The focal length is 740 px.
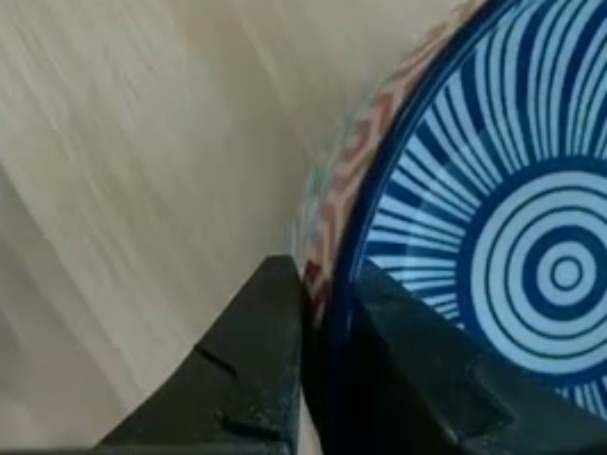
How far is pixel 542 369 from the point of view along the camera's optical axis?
0.489 ft

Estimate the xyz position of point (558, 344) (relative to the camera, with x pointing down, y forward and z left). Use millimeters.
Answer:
(23, 149, -50)

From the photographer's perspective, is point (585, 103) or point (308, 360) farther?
point (585, 103)

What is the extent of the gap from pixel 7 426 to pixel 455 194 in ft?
0.510

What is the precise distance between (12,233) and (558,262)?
150 millimetres

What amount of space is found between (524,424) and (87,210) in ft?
0.432

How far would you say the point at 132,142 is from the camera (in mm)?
175

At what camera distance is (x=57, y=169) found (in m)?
0.172

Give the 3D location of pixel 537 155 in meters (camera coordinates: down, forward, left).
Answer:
(-0.014, 0.141, -0.044)

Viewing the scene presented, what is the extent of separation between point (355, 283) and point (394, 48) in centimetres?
10.7

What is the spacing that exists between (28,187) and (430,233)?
0.094 metres

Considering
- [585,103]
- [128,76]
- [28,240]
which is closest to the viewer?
[585,103]

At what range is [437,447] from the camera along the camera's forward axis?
6.7 centimetres

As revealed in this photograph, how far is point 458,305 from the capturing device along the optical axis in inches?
5.72

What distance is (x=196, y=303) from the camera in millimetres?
183

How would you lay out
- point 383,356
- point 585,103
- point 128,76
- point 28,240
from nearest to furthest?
point 383,356
point 585,103
point 128,76
point 28,240

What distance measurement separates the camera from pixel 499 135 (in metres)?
0.138

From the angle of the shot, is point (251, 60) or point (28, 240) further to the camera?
point (28, 240)

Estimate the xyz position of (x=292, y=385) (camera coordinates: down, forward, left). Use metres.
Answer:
(0.015, 0.071, 0.001)

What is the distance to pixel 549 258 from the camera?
0.147 m

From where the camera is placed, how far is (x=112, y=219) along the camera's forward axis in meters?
0.176

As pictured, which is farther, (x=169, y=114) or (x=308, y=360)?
(x=169, y=114)

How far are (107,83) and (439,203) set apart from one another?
0.275 ft
